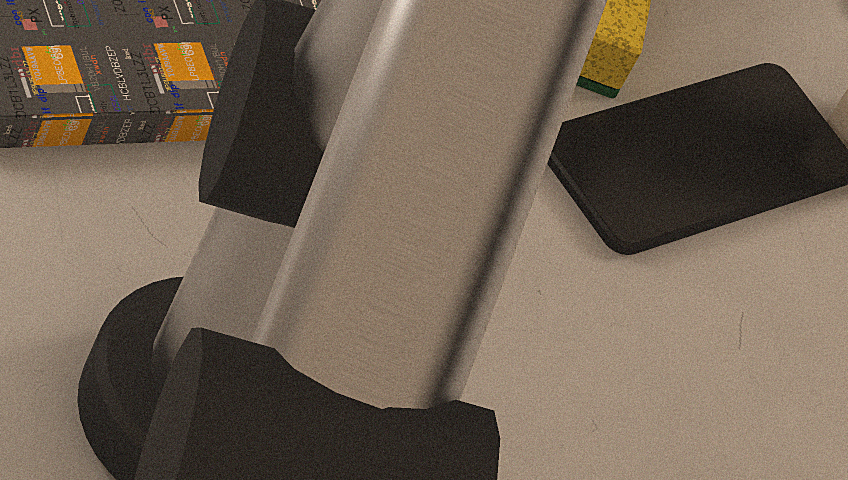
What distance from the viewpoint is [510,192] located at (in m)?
1.050

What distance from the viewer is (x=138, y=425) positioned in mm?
1454

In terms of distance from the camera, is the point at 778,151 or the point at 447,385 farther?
the point at 778,151

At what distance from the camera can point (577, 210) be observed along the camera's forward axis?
5.465 ft

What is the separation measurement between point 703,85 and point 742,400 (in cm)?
18.6

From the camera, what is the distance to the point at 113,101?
1.581 metres

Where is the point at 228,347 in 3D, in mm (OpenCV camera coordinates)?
(-56, 31, 1022)

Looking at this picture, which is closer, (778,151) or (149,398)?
(149,398)

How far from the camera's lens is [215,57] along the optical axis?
161.9cm

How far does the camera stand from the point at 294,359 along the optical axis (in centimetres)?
102.5

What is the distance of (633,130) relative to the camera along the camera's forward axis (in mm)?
1700

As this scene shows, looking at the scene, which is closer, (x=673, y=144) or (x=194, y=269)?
(x=194, y=269)

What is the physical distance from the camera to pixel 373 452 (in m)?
1.009

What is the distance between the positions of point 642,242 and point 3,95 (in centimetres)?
30.8

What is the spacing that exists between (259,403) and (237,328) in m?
0.412

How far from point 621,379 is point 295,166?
1.053ft

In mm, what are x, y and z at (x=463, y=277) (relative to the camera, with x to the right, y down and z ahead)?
(12, 11, 1038)

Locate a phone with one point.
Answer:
(697, 158)
